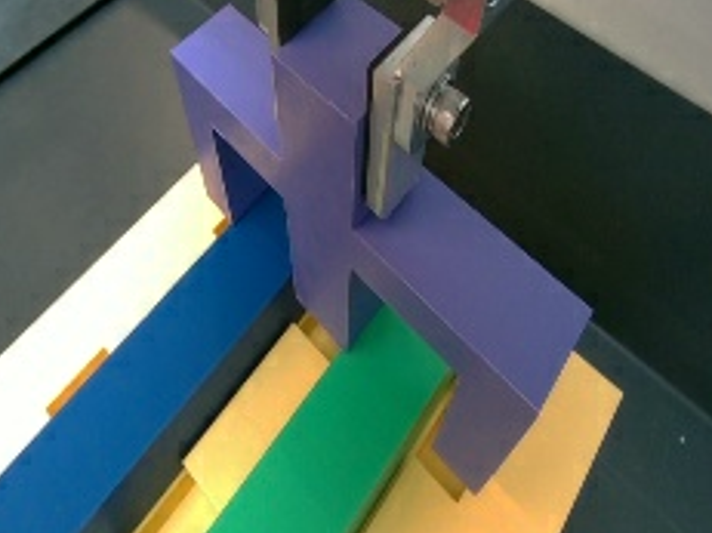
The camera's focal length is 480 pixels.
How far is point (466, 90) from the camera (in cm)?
29.7
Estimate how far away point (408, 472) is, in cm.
20.6
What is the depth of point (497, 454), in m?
0.147
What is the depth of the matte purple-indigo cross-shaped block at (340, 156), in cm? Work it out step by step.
True size ≈ 15.5 cm
Opposite edges: (221, 14), (545, 402)
Size in pixels = √((545 - 221)² + (402 - 14)²) = 505 px
Depth = focal length × true size / size in pixels = 480 × 15.5 / 505 = 14.7 cm
